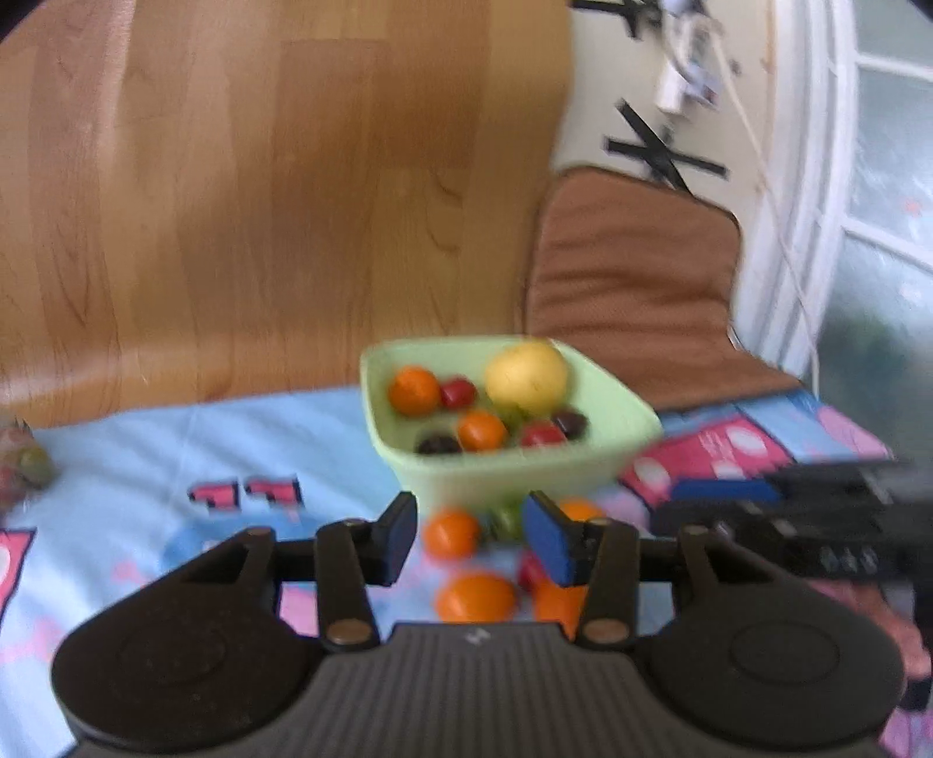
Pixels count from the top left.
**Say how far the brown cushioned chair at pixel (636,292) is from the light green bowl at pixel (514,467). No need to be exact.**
Approx. 15 inches

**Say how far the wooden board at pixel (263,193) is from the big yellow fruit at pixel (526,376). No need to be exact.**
Approx. 11 inches

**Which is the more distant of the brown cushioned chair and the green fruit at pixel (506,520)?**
The brown cushioned chair

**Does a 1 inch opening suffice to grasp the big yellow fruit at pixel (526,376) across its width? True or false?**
False

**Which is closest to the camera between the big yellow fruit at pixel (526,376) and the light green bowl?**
The light green bowl

